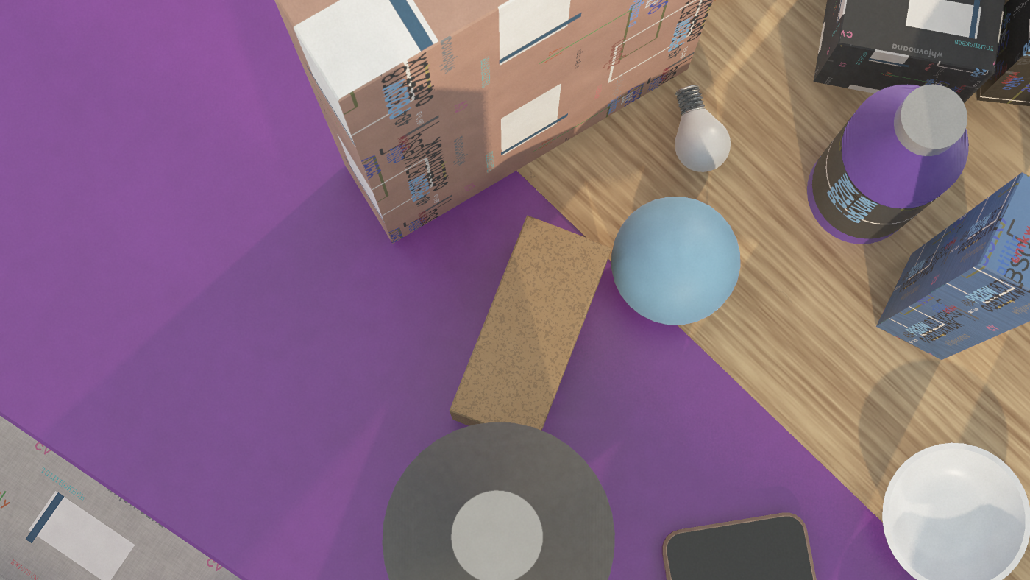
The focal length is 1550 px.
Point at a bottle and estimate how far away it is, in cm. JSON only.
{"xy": [889, 162], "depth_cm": 72.5}
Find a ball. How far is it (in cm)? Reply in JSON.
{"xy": [675, 260], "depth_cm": 77.3}
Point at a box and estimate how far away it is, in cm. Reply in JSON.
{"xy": [967, 278], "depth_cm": 67.7}
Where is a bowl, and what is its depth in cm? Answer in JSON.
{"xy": [956, 514], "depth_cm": 81.5}
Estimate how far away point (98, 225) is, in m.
0.843
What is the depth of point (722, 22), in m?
0.863
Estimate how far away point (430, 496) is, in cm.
56.1
